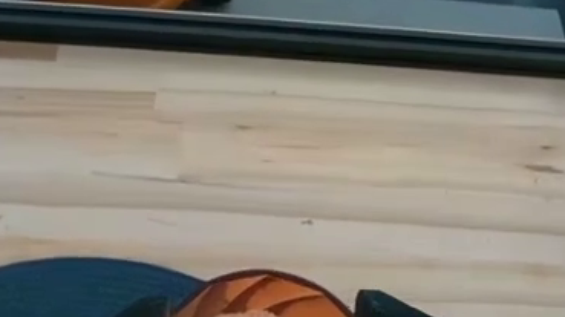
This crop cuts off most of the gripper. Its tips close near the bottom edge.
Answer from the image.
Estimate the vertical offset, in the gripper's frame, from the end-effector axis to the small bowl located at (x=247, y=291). Down by 0.042 meters.
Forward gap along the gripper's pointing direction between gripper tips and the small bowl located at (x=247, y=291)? 0.082 meters.
